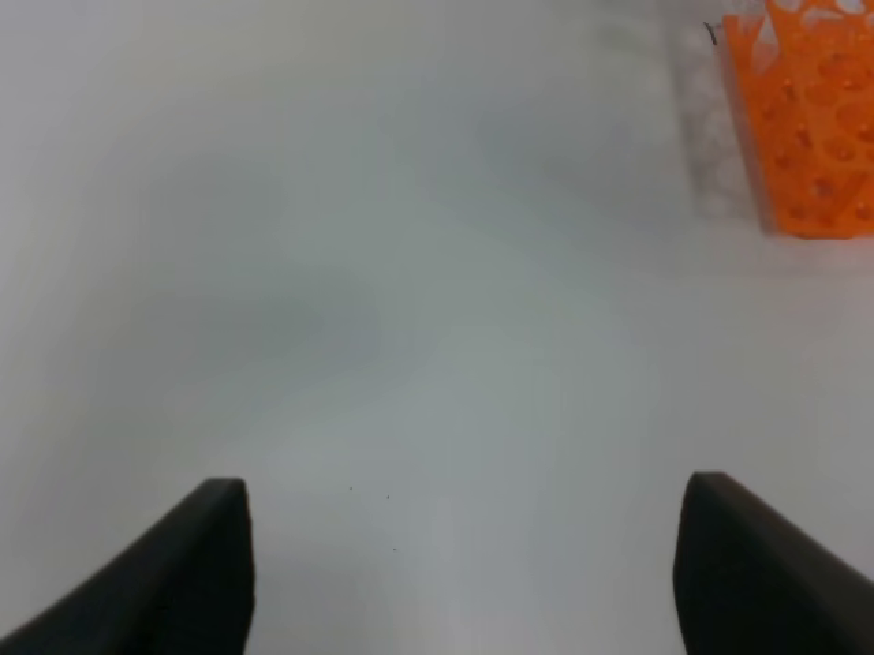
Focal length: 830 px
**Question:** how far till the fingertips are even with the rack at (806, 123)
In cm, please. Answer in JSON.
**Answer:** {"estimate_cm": 33.6}

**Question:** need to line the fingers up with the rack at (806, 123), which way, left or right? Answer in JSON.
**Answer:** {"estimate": "right"}

